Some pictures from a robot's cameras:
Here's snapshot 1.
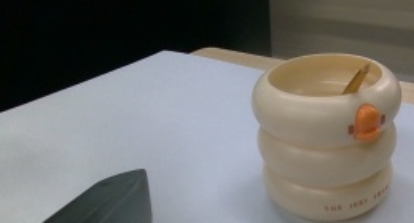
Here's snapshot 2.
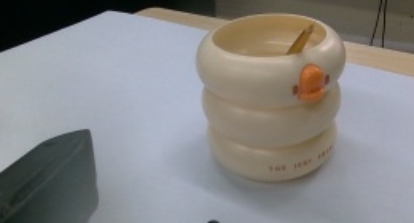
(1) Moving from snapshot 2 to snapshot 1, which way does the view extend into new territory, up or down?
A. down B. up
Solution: B. up
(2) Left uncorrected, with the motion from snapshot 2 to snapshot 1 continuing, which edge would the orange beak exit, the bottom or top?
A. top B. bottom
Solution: B. bottom
